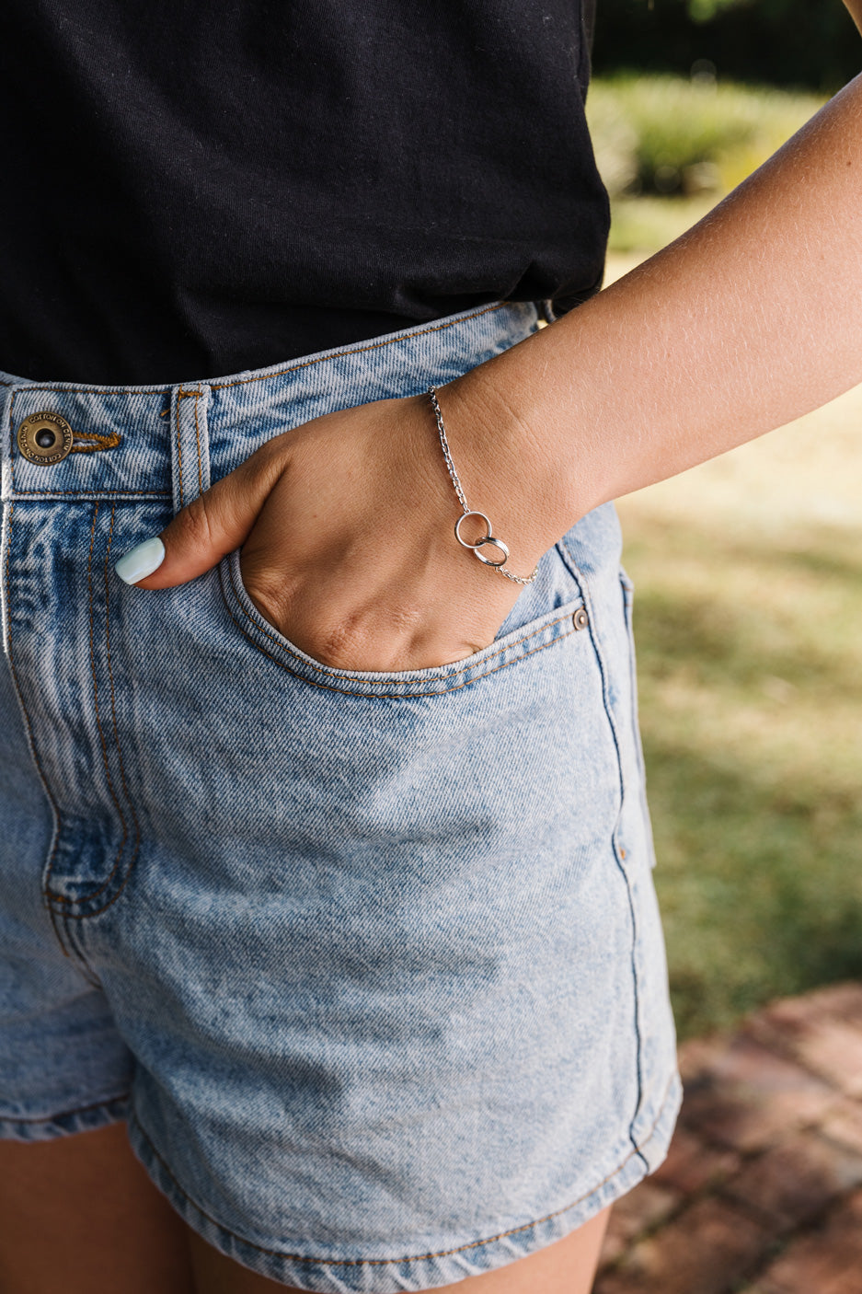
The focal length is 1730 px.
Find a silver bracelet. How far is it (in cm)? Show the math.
Position in the image: (470, 512)
Opposite edges: (429, 387), (514, 581)
Size in the image = sqrt((514 - 429)**2 + (581 - 387)**2) = 212 px
True size ~ 6.9 cm
Distance = focal length * true size / size in the image = 1730 * 6.9 / 212 = 56.3 cm
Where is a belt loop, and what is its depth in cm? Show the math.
Position in the image: (189, 442)
Opposite edges: (184, 506), (193, 382)
Size in the image = sqrt((193 - 184)**2 + (506 - 382)**2) = 124 px
True size ~ 4.2 cm
Distance = focal length * true size / size in the image = 1730 * 4.2 / 124 = 58.6 cm
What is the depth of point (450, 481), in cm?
56.1
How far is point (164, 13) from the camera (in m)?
0.56
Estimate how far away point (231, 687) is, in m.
0.57
